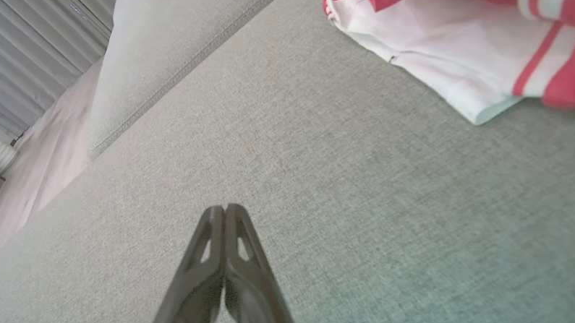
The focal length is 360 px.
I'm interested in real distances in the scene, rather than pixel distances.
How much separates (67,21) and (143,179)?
3.62 metres

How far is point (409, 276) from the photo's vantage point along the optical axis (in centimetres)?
12.9

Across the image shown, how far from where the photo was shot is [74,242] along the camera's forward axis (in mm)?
258

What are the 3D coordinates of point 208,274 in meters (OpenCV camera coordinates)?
(-0.017, 0.025, 0.074)

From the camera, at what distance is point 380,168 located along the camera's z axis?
160mm

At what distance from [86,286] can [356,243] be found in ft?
0.59

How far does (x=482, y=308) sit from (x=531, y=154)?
0.06 meters

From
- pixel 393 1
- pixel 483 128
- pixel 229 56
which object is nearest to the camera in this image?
pixel 483 128

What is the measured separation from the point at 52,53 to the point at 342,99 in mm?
3844

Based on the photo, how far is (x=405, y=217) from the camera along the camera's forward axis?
14.2 centimetres

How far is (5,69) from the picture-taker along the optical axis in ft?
10.01

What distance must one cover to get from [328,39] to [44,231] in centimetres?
31.3

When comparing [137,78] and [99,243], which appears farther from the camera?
[137,78]

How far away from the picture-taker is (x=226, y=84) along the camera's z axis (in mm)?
290

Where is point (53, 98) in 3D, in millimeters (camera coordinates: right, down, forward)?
(-2375, -662, 3335)

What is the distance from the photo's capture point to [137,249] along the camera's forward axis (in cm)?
20.6

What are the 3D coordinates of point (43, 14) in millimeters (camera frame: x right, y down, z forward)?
(-2194, -1349, 2957)

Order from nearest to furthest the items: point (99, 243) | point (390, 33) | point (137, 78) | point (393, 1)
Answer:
point (393, 1) → point (390, 33) → point (99, 243) → point (137, 78)

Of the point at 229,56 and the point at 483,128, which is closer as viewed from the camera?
the point at 483,128

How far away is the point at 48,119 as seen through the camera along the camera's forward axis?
9.542 ft

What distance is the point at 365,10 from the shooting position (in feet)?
0.70

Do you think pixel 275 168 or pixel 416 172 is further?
pixel 275 168

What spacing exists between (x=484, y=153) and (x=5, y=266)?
423mm
